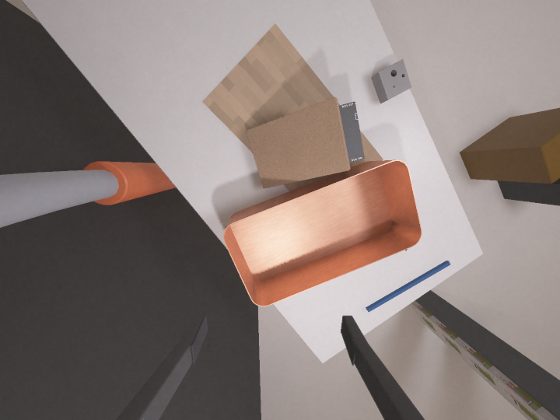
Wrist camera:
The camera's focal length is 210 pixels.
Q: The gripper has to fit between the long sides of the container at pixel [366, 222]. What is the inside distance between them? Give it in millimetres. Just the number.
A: 191
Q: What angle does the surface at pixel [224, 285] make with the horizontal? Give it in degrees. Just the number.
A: 90
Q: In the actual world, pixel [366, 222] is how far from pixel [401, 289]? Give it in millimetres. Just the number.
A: 230
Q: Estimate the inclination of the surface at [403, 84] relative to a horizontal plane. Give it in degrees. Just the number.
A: 0
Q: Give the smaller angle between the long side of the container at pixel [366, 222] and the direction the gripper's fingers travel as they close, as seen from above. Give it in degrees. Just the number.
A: 22
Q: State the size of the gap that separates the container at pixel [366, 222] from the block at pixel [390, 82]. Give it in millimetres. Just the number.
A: 130
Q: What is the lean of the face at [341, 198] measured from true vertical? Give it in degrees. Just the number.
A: 90
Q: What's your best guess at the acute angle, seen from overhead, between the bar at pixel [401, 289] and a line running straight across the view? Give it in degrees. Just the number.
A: 29
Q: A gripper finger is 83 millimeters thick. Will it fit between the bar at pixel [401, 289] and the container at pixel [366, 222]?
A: yes
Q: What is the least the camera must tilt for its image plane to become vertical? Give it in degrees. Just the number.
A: 76
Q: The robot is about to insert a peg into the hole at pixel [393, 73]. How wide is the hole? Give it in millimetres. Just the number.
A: 14
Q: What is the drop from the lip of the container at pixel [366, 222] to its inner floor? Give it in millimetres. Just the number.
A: 98
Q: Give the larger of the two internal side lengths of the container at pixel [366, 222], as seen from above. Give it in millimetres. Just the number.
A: 389
